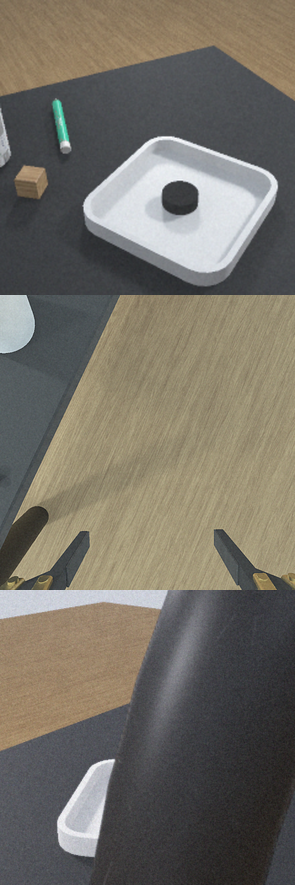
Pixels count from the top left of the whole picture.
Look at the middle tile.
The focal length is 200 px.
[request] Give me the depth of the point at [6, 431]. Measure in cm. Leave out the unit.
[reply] 17.3
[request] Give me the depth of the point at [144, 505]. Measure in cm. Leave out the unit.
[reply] 89.5
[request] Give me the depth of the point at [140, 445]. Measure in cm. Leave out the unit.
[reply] 88.4
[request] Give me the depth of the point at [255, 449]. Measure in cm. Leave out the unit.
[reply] 100.0
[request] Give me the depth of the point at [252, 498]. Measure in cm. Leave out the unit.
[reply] 100.5
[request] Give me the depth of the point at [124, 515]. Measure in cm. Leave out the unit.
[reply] 87.8
